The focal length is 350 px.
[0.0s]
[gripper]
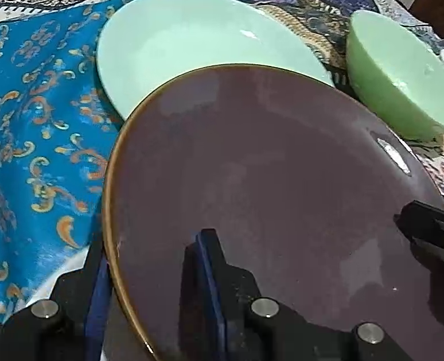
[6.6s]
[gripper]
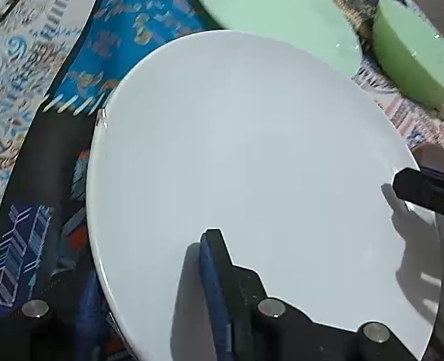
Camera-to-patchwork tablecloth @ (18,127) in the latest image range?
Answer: 18.5 cm
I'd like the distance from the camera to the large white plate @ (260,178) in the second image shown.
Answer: 15.8 cm
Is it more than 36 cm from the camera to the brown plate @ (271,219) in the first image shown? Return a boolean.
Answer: false
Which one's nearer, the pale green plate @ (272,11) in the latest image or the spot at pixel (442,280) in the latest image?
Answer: the spot at pixel (442,280) in the latest image
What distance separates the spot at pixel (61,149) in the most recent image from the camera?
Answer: 17.7 cm
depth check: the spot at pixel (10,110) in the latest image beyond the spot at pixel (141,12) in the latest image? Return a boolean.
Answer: false
